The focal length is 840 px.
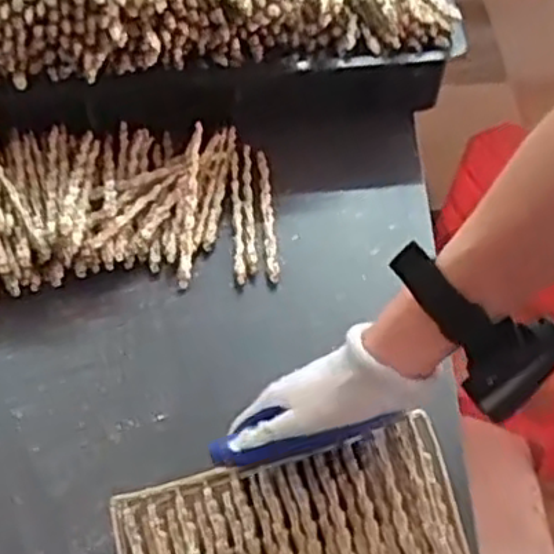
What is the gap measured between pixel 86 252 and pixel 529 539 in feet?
3.084

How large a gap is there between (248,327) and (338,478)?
0.189 m

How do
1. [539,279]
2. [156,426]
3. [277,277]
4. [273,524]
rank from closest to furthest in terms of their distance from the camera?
[539,279] → [273,524] → [156,426] → [277,277]

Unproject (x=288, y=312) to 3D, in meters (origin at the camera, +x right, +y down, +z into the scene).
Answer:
(0.010, 0.031, 0.727)

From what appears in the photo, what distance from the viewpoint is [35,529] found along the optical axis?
592 millimetres

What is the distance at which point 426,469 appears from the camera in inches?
22.72

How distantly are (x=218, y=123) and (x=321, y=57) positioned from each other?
116 mm

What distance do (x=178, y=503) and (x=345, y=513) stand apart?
0.115m

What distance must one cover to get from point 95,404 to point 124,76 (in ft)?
1.015

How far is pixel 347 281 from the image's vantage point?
0.737 meters

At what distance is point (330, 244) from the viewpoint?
0.763 m

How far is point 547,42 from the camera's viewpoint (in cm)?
193.3

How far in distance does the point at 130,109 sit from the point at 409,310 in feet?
1.331

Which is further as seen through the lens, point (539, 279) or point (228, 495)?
point (228, 495)

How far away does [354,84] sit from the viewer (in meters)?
0.819

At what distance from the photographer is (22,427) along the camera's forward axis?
25.66 inches

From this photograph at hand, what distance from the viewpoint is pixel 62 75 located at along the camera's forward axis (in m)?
0.782

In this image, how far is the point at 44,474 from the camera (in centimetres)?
62.3

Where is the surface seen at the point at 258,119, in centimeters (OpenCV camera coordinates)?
(-1.9, -15.3, 84.2)

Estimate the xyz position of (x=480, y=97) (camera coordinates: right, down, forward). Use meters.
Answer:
(0.456, -0.401, 1.947)

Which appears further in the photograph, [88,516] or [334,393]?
[88,516]

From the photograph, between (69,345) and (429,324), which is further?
(69,345)

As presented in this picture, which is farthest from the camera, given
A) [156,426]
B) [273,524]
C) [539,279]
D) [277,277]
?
[277,277]
